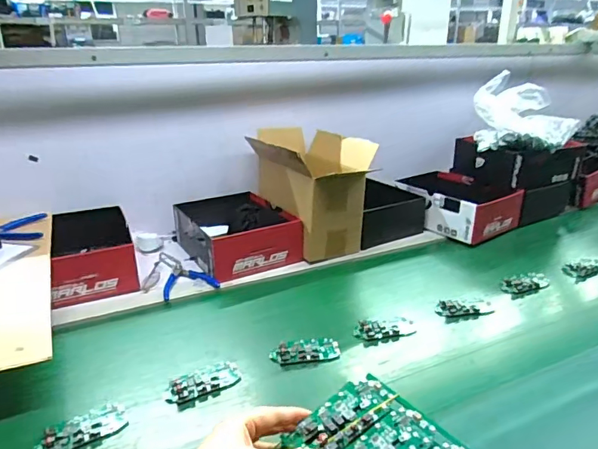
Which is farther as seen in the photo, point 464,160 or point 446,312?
point 464,160

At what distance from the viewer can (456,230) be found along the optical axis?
3.293 ft

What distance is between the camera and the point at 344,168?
96.2cm

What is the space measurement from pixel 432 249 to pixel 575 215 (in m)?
0.387

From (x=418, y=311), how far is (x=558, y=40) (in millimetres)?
1027

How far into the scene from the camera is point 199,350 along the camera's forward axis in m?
0.682

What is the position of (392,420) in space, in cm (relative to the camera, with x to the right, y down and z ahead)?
(8.2, 17.2, 41.3)

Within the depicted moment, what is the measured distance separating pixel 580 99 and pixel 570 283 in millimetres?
762

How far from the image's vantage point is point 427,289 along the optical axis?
2.750 ft

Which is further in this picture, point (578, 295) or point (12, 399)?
point (578, 295)

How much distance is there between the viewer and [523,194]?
3.399 feet

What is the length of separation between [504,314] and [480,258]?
0.233 m

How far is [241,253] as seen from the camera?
86.1 cm

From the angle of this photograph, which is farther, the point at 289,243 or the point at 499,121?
the point at 499,121

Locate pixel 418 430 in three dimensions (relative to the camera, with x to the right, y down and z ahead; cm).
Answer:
(10.1, 17.5, 40.0)

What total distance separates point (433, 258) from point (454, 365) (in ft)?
1.151

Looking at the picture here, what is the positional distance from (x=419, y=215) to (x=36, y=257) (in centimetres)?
75.8

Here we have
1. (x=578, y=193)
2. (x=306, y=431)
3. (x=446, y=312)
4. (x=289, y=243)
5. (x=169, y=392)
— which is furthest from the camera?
(x=578, y=193)

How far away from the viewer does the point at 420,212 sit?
1057mm

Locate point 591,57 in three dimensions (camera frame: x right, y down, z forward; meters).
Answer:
(0.823, -0.470, 1.325)

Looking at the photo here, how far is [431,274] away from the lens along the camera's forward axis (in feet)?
2.977

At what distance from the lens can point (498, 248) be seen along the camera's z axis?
1.016 metres

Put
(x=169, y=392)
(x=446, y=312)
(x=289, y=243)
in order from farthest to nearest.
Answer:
(x=289, y=243) > (x=446, y=312) > (x=169, y=392)
